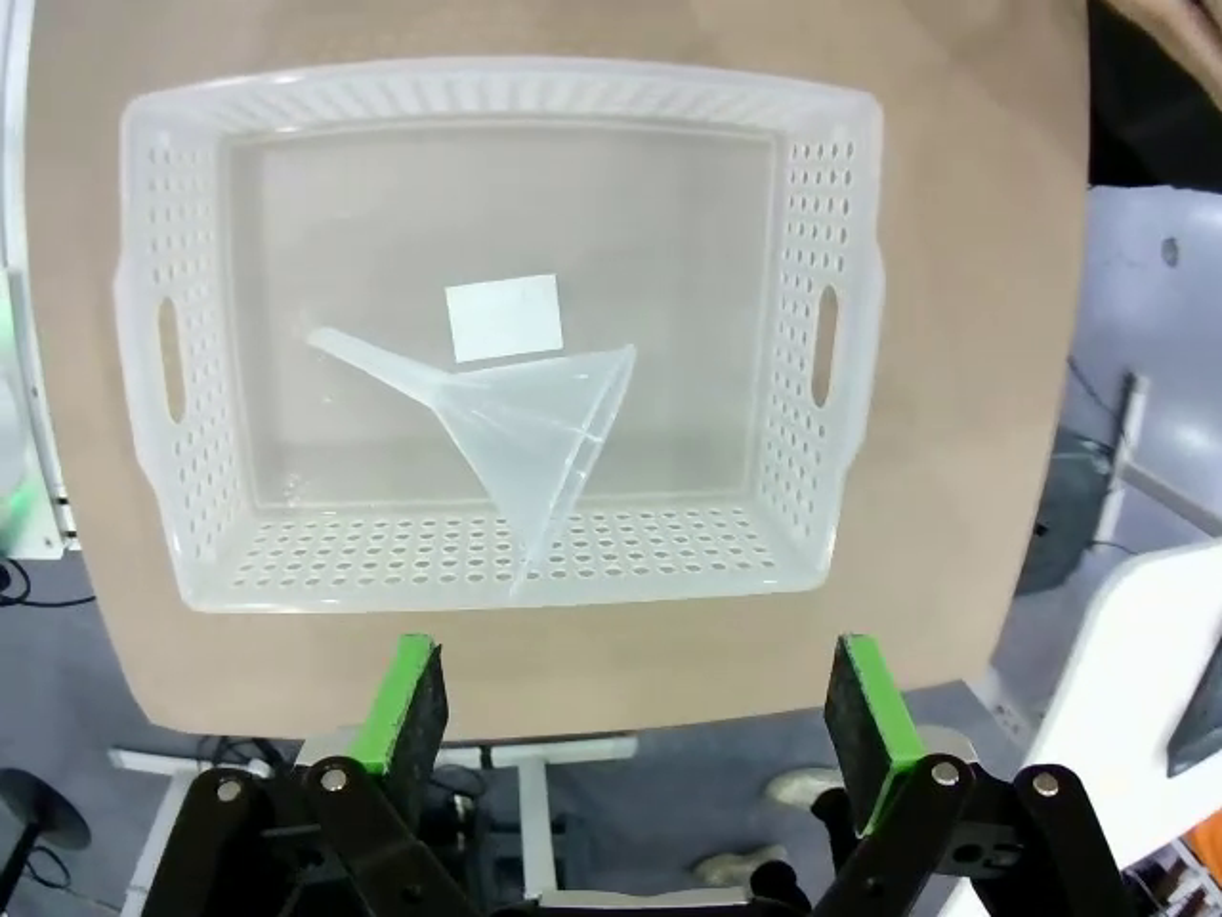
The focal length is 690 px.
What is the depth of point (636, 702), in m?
0.408
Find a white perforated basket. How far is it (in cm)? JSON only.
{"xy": [697, 205], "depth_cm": 30.7}
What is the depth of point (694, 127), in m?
0.291
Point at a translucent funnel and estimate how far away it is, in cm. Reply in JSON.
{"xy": [527, 425], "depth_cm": 33.3}
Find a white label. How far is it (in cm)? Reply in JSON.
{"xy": [499, 316], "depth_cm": 31.2}
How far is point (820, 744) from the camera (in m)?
1.657
